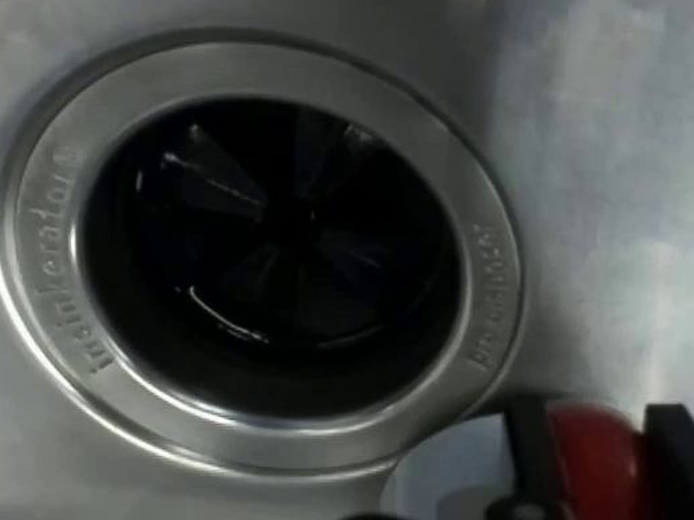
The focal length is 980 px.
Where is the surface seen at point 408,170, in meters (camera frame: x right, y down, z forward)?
(0.014, -0.020, 0.226)

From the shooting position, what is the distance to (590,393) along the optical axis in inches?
9.00

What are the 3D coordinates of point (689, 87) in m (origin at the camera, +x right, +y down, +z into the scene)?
(0.065, -0.033, 0.185)

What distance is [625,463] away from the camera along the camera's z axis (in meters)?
0.150

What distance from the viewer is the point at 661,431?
0.148 metres

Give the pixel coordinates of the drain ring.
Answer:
(51,246)

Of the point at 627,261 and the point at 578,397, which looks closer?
the point at 627,261

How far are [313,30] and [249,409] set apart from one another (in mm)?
104

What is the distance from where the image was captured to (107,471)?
0.856 feet

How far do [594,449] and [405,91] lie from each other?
82mm

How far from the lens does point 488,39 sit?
185mm

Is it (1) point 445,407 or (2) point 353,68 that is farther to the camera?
(1) point 445,407

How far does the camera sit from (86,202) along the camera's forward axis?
221 millimetres

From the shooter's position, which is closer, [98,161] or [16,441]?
[98,161]

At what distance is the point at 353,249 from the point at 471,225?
0.044 meters

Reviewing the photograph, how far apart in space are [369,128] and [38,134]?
0.222ft

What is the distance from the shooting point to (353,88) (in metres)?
0.195

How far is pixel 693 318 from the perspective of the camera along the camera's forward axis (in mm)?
213
